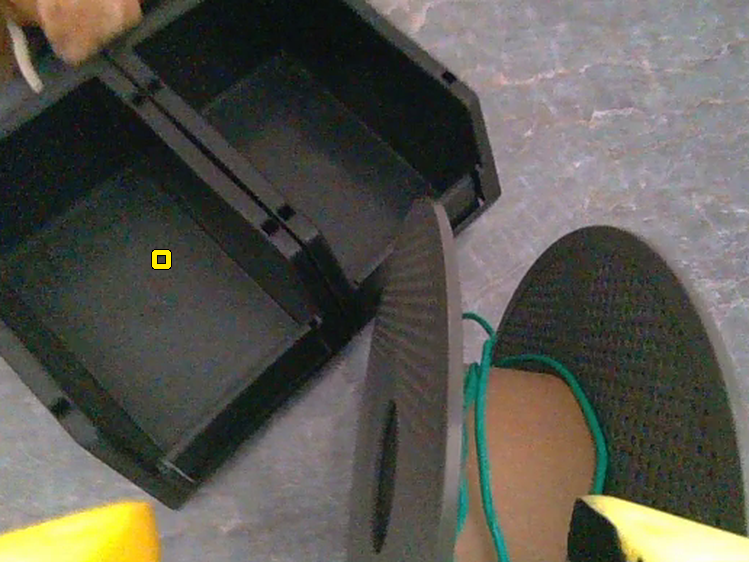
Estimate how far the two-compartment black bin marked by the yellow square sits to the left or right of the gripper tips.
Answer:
115 mm to the left.
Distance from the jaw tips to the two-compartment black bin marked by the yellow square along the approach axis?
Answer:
234 mm.
